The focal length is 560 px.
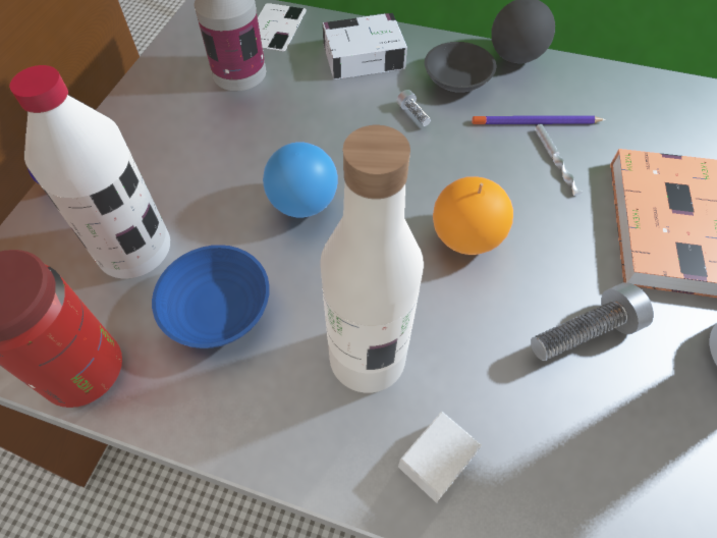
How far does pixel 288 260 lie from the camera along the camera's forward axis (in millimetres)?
490

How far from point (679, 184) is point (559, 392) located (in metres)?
0.232

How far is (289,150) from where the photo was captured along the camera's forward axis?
1.543 feet

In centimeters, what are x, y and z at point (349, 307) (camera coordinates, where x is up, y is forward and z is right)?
(-2.2, 31.5, -0.5)

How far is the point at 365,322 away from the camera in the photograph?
1.069ft

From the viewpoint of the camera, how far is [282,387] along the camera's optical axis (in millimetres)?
428

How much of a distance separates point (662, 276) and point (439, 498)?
25.9 cm

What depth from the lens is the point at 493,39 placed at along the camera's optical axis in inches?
23.92

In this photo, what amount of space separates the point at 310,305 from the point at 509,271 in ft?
0.572

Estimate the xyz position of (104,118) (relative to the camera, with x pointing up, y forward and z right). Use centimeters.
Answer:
(10.6, 38.6, -18.0)

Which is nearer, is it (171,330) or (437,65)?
(171,330)

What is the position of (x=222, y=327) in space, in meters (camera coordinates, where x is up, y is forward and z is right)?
(-0.048, 0.450, -0.111)

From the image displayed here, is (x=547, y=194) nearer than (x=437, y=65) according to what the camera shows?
Yes

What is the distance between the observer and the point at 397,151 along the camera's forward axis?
245mm

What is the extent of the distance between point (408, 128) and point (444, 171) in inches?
2.65

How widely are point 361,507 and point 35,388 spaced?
0.787 ft

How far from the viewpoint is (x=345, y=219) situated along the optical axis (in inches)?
11.04

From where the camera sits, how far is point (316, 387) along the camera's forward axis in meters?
0.428

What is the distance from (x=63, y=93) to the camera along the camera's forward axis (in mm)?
346

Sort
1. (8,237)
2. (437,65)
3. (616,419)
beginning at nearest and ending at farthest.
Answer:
(616,419) → (8,237) → (437,65)

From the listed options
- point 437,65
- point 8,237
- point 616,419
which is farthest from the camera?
point 437,65

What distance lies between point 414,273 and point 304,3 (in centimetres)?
70.8
